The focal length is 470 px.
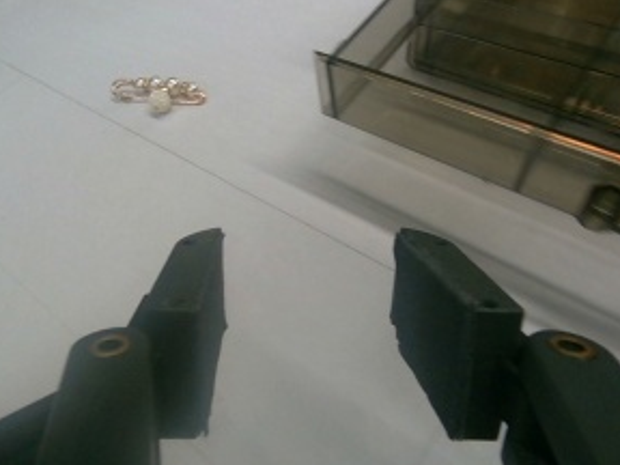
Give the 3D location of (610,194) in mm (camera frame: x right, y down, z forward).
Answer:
(82, -10, 136)

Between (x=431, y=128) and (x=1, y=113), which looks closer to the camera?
(x=431, y=128)

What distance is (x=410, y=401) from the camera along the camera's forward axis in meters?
0.15

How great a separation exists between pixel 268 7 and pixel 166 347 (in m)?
0.28

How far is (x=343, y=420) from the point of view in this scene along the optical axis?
0.488 ft

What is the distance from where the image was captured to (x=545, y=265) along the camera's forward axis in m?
0.18

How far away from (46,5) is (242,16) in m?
0.16

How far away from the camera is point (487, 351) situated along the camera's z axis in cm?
6.9

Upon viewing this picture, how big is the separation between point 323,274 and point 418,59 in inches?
5.13

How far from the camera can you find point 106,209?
0.21 metres

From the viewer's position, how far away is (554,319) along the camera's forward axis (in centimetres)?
16.5

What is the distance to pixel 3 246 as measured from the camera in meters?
0.20

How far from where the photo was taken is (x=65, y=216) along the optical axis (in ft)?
0.68

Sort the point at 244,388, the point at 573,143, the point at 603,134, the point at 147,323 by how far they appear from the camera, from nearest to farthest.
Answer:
the point at 147,323 < the point at 573,143 < the point at 244,388 < the point at 603,134

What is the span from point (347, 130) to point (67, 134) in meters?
0.15

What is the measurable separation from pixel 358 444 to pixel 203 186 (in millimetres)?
128

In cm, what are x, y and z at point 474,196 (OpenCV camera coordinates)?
(6.7, -1.4, 19.9)

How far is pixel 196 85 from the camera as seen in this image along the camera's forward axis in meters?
0.26

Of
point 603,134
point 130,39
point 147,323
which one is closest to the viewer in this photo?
point 147,323

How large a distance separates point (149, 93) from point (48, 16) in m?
0.15

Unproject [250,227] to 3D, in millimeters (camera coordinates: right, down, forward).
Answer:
(-26, -2, 198)

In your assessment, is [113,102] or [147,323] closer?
[147,323]
